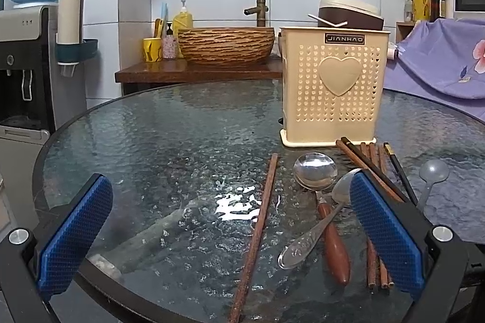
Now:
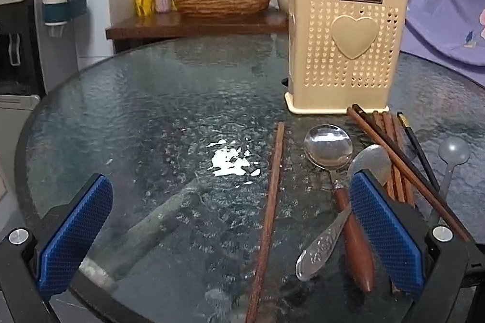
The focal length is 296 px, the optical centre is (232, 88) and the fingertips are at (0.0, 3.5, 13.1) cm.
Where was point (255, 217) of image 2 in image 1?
[248, 226]
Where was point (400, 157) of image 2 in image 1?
[382, 179]
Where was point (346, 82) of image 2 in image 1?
[334, 117]
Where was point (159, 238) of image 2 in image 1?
[163, 241]
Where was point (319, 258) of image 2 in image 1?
[300, 253]
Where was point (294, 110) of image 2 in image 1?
[288, 143]
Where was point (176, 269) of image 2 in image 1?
[176, 265]
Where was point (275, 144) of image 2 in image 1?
[268, 170]
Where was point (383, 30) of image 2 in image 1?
[366, 68]
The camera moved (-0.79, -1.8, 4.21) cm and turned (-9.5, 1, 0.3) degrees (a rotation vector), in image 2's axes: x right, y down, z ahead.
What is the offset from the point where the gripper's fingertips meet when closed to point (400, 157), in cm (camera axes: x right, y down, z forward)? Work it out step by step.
Match in image 1: (382, 179)
Lens distortion: too large to triangulate
Estimated depth ~ 23.6 cm
Right of the camera ~ 15.5 cm
Down from the camera ~ 6.4 cm
Offset = (right, down, depth) - fingertips = (15.5, 6.4, 23.6) - (0.0, 3.5, 13.1) = (15.5, 2.9, 10.5) cm
Between the fingers? no
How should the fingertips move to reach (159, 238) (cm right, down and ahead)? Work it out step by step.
Match in image 1: (163, 241)
Lens distortion: noticeable, but triangulation still works here
Without the rotation = (163, 241) rotated by (9.5, -1, -0.3) degrees = (163, 184)
Shift in y = 184 - 238 = -54 px
Pixels from centre = 184 - 88 = 96 px
Depth = (focal length * move down - pixels from centre * move ahead) / shift = (296 * (-1.8) - 96 * 4.21) / (-54) = (-532.8 - 404.16) / (-54) = -936.96 / (-54) = 17.4 cm
Right of the camera ~ -4.8 cm
Down from the camera ~ 9.9 cm
Offset = (right, down, depth) - fingertips = (-4.8, 9.9, 17.4) - (0.0, 3.5, 13.1) = (-4.8, 6.4, 4.3) cm
Between the fingers? no
